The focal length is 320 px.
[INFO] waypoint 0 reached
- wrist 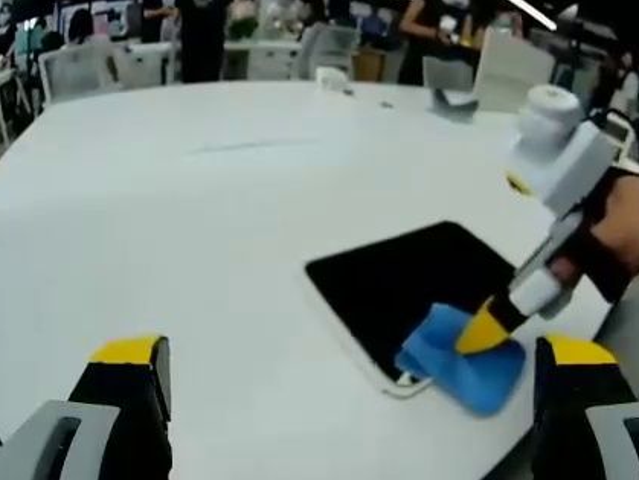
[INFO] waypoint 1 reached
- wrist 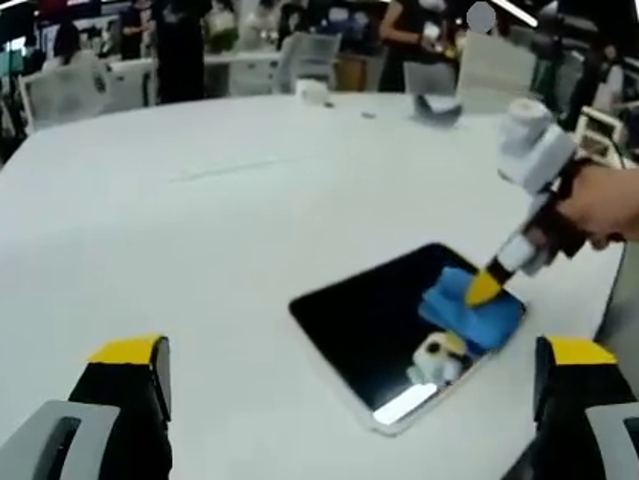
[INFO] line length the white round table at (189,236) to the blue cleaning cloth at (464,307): 33.3 centimetres.
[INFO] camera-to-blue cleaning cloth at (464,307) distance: 29.4 centimetres.
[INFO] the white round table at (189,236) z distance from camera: 39.6 centimetres.
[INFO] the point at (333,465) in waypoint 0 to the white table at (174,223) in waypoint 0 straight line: 30.7 centimetres.
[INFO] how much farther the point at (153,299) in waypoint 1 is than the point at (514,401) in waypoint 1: 7.9 centimetres.
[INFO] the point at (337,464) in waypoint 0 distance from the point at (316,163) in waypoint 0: 45.2 centimetres.
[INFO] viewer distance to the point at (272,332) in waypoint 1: 29.0 centimetres.
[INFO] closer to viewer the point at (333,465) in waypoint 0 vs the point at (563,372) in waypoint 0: The point at (563,372) in waypoint 0.
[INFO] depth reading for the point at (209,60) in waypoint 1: 242.9 centimetres.
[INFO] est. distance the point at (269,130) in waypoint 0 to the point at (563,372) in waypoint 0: 66.5 centimetres.
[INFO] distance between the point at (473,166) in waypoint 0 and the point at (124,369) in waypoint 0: 68.4 centimetres.
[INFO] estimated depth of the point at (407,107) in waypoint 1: 116.8 centimetres.
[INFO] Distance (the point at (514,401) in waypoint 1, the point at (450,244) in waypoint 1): 24.5 centimetres.
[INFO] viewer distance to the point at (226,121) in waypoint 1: 83.5 centimetres.
